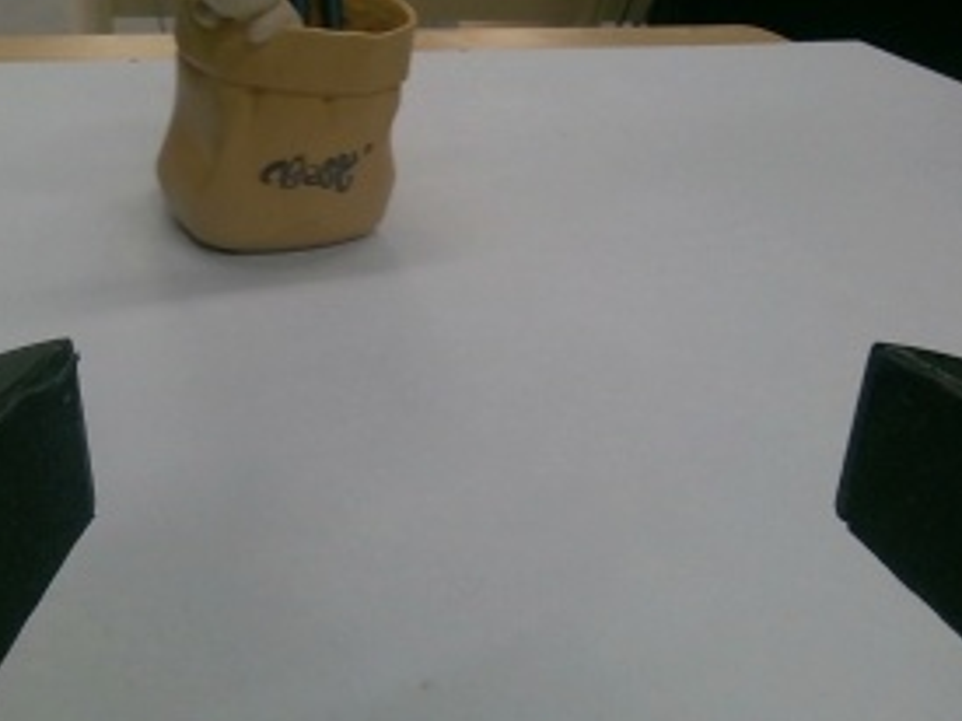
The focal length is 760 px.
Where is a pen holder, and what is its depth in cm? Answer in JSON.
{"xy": [274, 155], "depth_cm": 23.9}
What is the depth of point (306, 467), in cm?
19.4
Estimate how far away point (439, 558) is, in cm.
17.9
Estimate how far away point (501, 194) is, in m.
0.329
